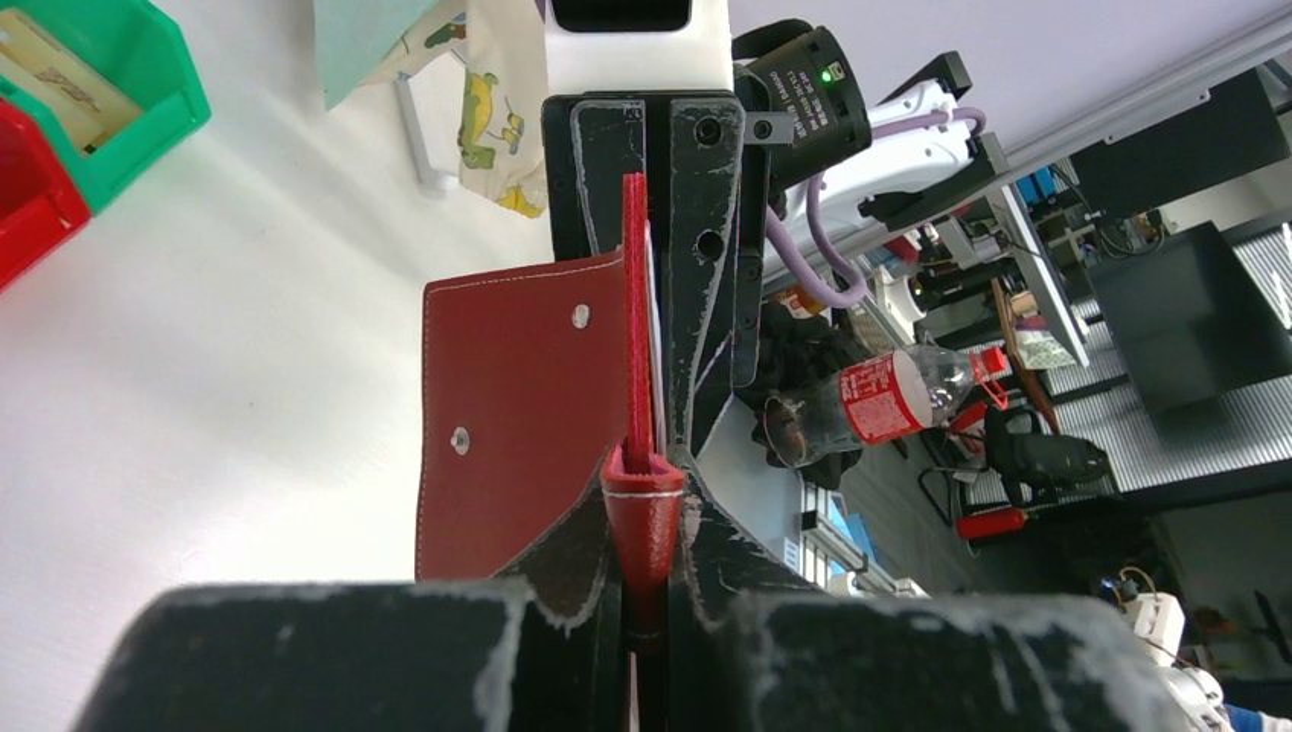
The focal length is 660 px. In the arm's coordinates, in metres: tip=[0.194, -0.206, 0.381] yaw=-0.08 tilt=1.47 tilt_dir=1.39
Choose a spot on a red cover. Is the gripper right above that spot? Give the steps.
Red cover: at (523, 372)
Where the gripper would land: (500, 510)
Gap right in the picture ≈ -0.010 m (as if seen from straight overhead; perspective puts the point's pixel right of the landing spot)
Gap up in the picture ≈ 0.033 m
Picture right, in the arm's axes = (cos(yaw), sin(yaw)) = (cos(-0.08), sin(-0.08)) = (0.997, -0.080)
Picture up, in the arm's axes = (-sin(yaw), cos(yaw)) = (0.080, 0.997)
Move = gap right × picture right + gap up × picture up = -0.010 × (0.997, -0.080) + 0.033 × (0.080, 0.997) = (-0.007, 0.034) m
Target = tip + move = (0.194, -0.206) + (-0.007, 0.034) = (0.187, -0.172) m
Distance to move = √((-0.007)² + 0.034²) = 0.035 m
Lined up (within 0.02 m)? 0.035 ≥ 0.02, so no
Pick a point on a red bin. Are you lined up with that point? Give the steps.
Red bin: at (41, 205)
Where the gripper would land: (500, 510)
Gap right in the picture ≈ -0.146 m
Gap up in the picture ≈ 0.202 m
Picture right, in the arm's axes = (cos(yaw), sin(yaw)) = (cos(-0.08), sin(-0.08)) = (0.997, -0.080)
Picture up, in the arm's axes = (-sin(yaw), cos(yaw)) = (0.080, 0.997)
Move = gap right × picture right + gap up × picture up = -0.146 × (0.997, -0.080) + 0.202 × (0.080, 0.997) = (-0.129, 0.213) m
Target = tip + move = (0.194, -0.206) + (-0.129, 0.213) = (0.065, 0.007) m
Distance to move = √((-0.129)² + 0.213²) = 0.249 m
Lined up (within 0.02 m)? 0.249 ≥ 0.02, so no
